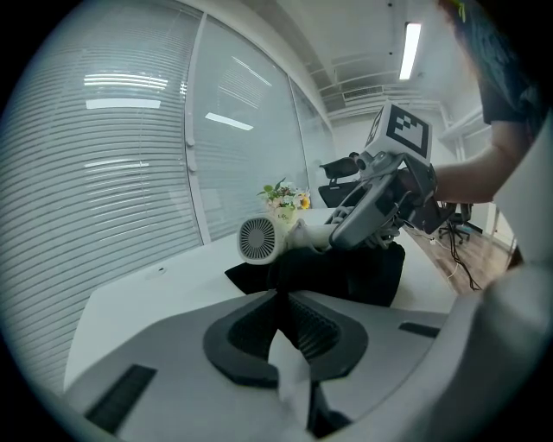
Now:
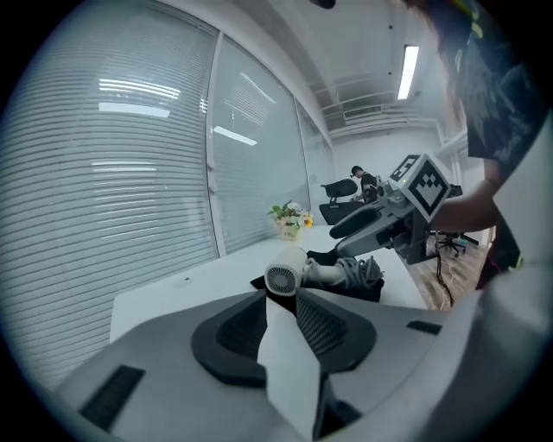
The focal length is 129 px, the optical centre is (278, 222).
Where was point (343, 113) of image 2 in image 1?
[342, 94]
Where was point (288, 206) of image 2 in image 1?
[281, 185]
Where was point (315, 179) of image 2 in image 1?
[314, 161]
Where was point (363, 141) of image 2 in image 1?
[364, 123]
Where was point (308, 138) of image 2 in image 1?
[306, 120]
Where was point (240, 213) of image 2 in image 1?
[228, 197]
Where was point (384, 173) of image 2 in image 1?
hidden
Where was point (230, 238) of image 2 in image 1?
[219, 224]
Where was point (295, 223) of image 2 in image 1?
[289, 203]
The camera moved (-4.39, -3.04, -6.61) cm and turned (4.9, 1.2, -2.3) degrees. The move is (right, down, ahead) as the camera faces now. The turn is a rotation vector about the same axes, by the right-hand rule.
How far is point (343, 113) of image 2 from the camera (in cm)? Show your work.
Same point in image 1: (342, 94)
Lens distortion: too large to triangulate
Estimated depth ≈ 235.7 cm
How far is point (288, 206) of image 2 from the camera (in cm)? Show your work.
Same point in image 1: (281, 185)
Lens distortion: small
Corrected for the turn = (281, 185) rotated by (-4.9, -1.2, 2.3) degrees = (279, 197)
Parallax in x = 279 - 288 = -9 px, too small to triangulate
Estimated depth ≈ 65.2 cm
